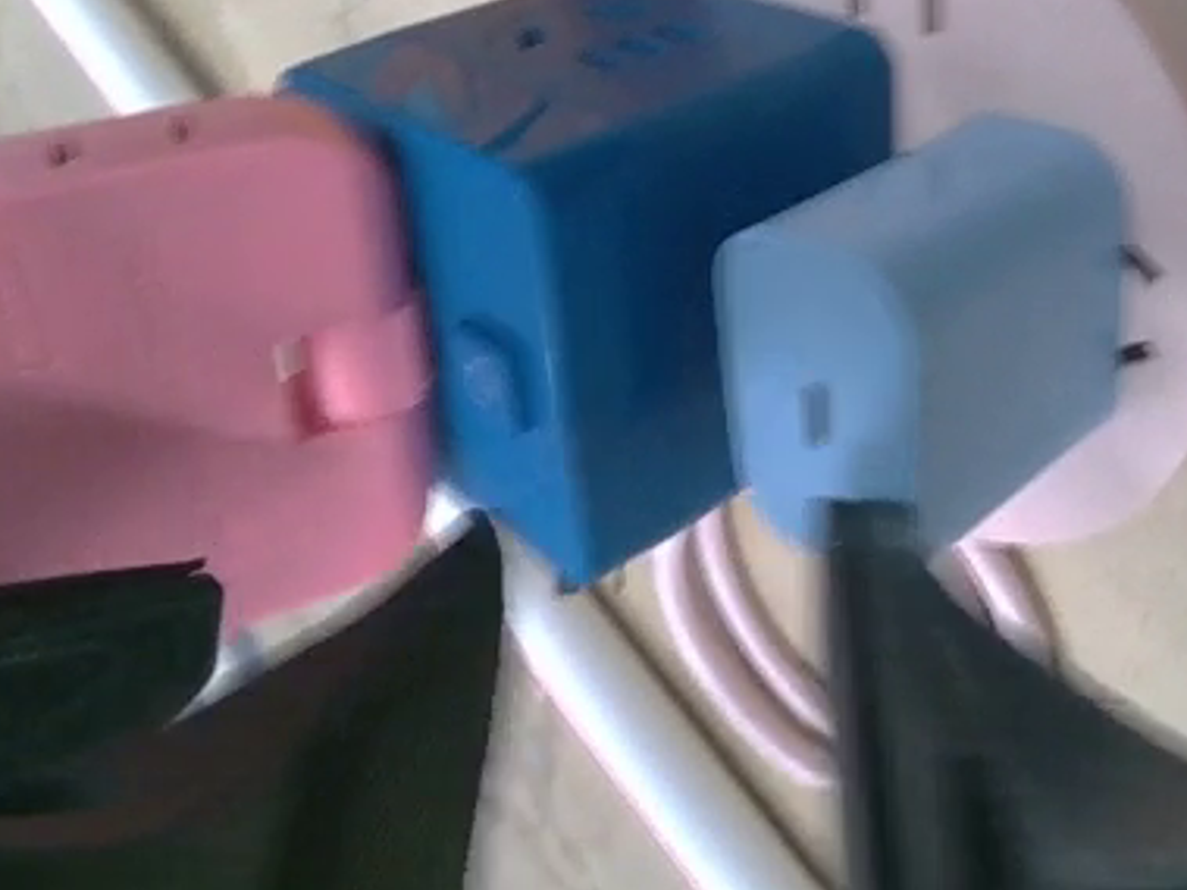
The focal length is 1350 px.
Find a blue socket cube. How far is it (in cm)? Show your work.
Position in the image: (615, 114)
Edges: (434, 328), (888, 140)
Size in pixels = sqrt((888 - 434)^2 + (328 - 140)^2) = 491 px
Actual size: about 6.3 cm
Depth = focal length * actual size / size in pixels = 1350 * 6.3 / 491 = 17.3 cm
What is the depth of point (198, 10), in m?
0.42
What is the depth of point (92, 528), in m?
0.16
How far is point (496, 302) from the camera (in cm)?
15.7
